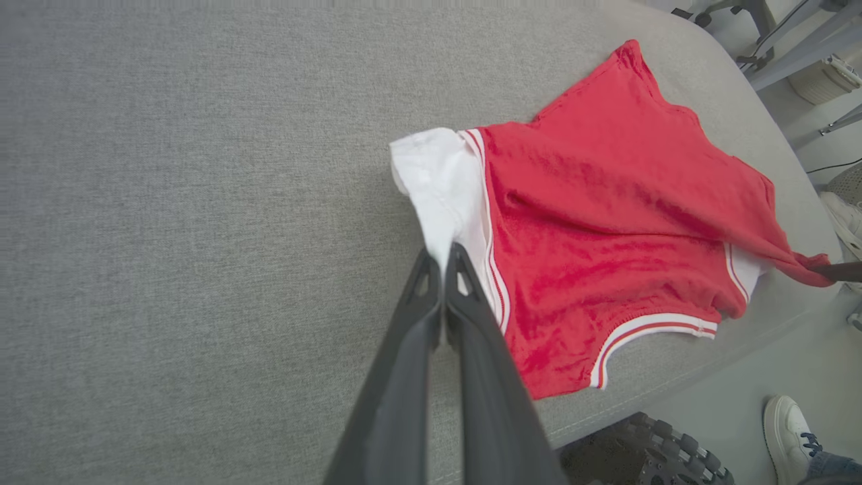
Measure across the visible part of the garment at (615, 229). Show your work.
Real size: about 20.3 cm
Opposite edges: (556, 99), (661, 330)
Size in pixels = sqrt((661 - 556)^2 + (330 - 99)^2) = 254 px
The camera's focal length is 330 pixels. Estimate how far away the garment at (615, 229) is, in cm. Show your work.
Depth = focal length * real size / size in pixels = 330 * 20.3 / 254 = 26.4 cm
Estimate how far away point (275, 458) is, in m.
0.149
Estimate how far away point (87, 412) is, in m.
0.129
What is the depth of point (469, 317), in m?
0.079
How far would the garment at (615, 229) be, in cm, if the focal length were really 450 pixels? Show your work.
Depth = focal length * real size / size in pixels = 450 * 20.3 / 254 = 36.0 cm
